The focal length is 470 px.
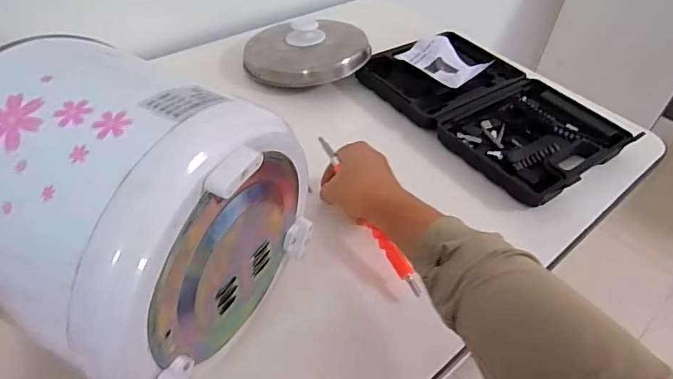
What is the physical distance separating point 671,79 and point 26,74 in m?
1.594

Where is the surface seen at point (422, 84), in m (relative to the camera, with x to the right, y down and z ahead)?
(0.127, -0.153, 0.690)

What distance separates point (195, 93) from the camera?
29.1 cm

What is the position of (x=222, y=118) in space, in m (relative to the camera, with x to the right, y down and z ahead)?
(-0.066, -0.041, 0.277)

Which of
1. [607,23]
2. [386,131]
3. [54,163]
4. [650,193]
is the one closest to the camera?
[54,163]

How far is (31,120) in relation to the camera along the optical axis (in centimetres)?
26.4

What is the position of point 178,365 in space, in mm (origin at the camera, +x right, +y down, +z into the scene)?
(-101, 112, 299)

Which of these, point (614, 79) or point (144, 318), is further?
point (614, 79)

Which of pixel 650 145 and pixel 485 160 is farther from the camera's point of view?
pixel 650 145

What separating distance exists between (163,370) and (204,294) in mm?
55

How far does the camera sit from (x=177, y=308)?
0.276 m

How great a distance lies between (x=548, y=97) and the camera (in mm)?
681

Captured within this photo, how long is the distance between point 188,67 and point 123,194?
495 mm

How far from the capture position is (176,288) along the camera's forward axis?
26.8 centimetres

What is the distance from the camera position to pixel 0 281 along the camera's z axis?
0.876ft

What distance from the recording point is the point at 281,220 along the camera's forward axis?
1.195 feet

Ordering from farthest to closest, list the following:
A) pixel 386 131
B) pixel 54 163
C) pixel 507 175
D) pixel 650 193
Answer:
pixel 650 193 → pixel 386 131 → pixel 507 175 → pixel 54 163

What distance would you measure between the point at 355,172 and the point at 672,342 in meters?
1.912

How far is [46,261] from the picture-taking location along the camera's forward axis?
248 mm

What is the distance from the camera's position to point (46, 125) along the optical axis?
262mm

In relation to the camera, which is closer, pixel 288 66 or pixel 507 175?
pixel 507 175

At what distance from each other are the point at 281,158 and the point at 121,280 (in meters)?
0.131

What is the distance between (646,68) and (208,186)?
1.548 m
